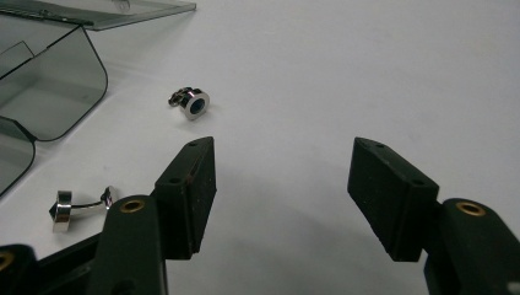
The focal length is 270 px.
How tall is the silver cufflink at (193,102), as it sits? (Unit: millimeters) Roughly 17 mm
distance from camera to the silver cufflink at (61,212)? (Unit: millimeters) Roughly 112 mm
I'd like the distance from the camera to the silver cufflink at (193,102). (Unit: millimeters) Roughly 150 mm
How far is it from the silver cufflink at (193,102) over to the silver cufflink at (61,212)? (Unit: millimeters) Roughly 80 mm
